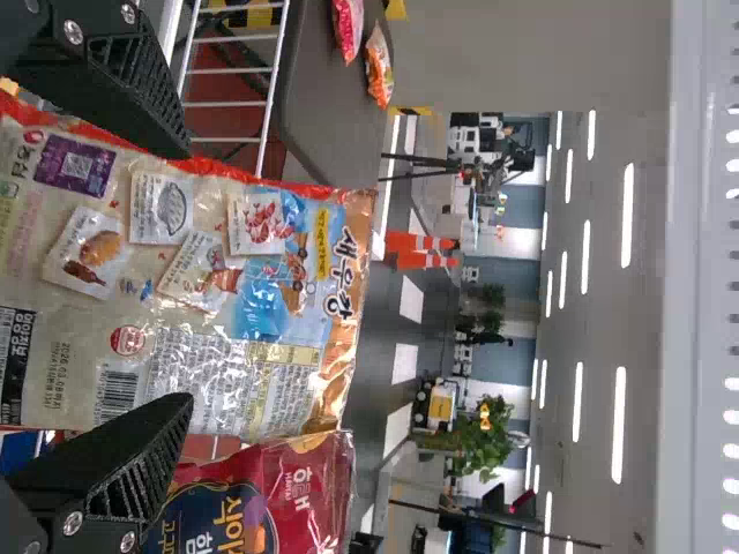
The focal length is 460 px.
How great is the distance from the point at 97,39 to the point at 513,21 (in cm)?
185.6

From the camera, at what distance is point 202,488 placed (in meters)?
0.23

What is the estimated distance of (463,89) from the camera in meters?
2.02

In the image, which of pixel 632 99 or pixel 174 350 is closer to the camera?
pixel 174 350

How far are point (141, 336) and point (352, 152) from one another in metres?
1.17

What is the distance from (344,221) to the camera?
27.5 centimetres

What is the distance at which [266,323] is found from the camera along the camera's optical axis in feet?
0.81

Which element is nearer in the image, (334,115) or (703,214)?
(703,214)

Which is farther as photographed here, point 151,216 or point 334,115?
point 334,115

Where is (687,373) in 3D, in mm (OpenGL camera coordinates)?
(153, -49, -220)

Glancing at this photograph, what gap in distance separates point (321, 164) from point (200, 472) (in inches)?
37.30

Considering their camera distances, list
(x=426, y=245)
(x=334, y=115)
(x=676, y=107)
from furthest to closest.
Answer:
(x=426, y=245)
(x=334, y=115)
(x=676, y=107)

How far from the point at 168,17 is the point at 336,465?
1.122ft

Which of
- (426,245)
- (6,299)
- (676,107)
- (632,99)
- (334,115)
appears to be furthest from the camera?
(426,245)

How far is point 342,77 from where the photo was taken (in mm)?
1181

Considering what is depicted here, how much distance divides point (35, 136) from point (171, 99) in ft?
0.43

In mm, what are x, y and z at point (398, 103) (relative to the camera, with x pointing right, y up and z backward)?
(116, 817, -2163)

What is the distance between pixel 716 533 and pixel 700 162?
0.590ft

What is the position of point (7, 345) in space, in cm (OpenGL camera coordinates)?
(-17.0, -3.3, -20.9)

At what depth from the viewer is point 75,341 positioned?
0.21 metres

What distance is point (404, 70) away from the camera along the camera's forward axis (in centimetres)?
194.5

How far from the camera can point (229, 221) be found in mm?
247

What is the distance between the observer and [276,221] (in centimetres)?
25.5
